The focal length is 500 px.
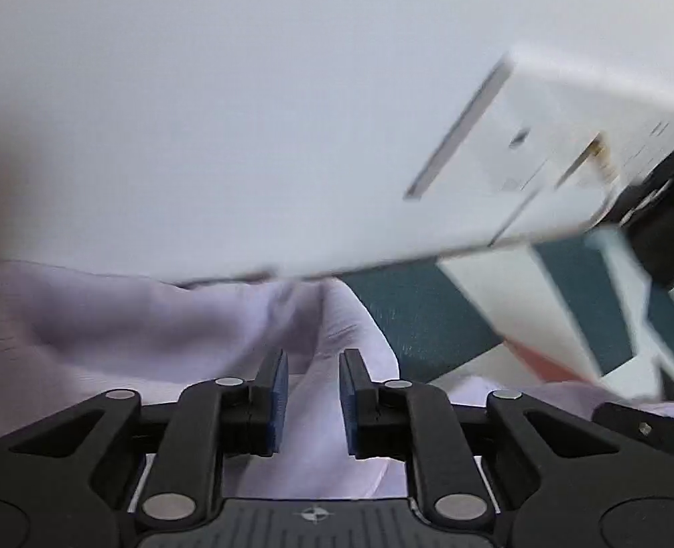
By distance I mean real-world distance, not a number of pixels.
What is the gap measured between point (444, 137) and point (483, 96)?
1.10 inches

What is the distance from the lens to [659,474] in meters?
0.063

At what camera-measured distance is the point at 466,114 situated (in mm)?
216

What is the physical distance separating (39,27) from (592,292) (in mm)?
386

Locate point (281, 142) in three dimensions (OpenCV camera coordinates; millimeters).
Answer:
(-21, -50, 187)

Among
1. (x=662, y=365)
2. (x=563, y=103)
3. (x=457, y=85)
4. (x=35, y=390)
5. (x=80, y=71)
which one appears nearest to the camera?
(x=80, y=71)

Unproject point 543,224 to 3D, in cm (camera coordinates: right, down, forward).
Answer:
(16.2, -3.7, 37.1)

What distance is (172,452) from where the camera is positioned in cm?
7.5

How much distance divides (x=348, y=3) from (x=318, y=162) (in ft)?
0.256

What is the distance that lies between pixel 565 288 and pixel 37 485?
35.9 centimetres

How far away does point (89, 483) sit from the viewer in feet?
0.206

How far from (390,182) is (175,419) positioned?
18.2 centimetres

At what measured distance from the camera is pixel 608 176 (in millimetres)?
357

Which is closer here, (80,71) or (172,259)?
(80,71)

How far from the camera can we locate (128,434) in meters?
0.082

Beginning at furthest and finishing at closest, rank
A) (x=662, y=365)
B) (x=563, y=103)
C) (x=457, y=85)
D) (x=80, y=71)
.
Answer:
(x=662, y=365) > (x=563, y=103) > (x=457, y=85) > (x=80, y=71)

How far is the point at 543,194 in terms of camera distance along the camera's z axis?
0.333 m

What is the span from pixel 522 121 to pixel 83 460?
0.243m

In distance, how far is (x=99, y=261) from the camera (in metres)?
0.200

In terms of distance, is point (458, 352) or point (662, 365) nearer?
point (458, 352)

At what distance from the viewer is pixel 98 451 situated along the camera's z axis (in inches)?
2.80

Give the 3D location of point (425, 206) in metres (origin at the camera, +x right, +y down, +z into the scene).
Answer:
(0.050, -0.037, 0.278)

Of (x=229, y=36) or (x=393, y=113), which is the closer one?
(x=229, y=36)
